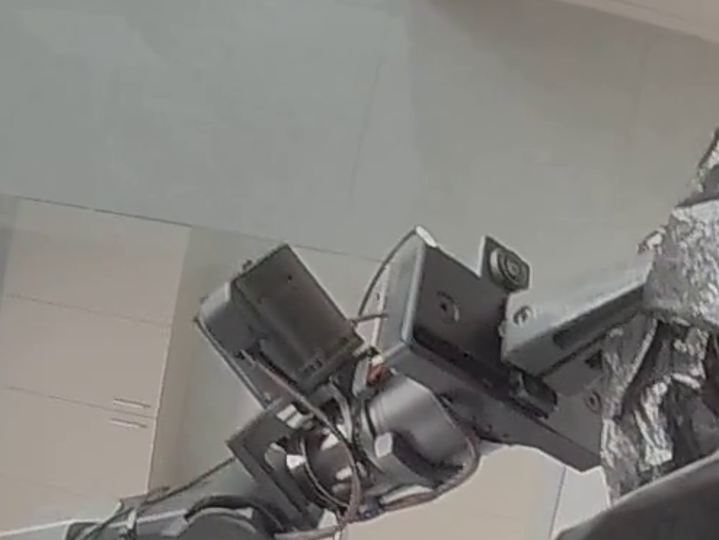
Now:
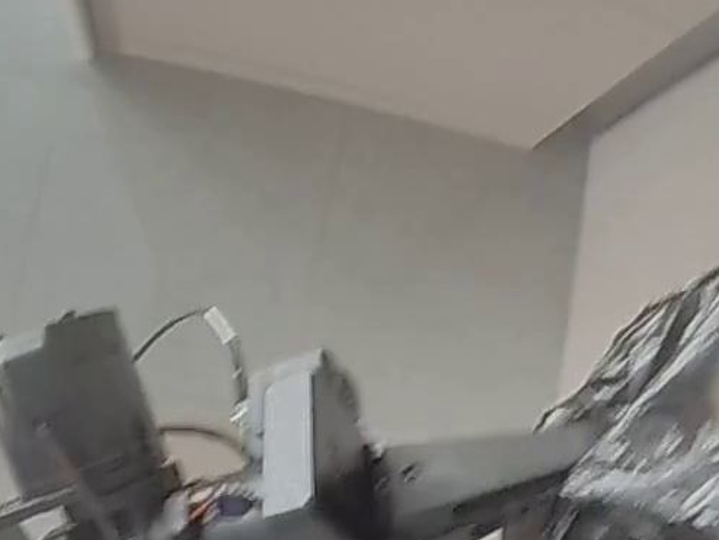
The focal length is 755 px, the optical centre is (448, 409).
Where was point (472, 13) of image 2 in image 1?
out of view
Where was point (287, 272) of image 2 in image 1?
[594, 179]
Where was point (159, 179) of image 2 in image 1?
[480, 90]
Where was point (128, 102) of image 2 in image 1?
[451, 20]
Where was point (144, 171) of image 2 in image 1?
[467, 82]
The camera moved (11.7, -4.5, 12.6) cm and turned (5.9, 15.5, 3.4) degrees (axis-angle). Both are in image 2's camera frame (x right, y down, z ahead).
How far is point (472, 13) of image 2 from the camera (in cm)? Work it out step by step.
In image 1: out of view, so can't triangulate
Estimated depth: about 77.2 cm
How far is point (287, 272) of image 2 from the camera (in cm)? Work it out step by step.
In image 1: (594, 179)
Lens distortion: too large to triangulate
Estimated depth: about 100.3 cm
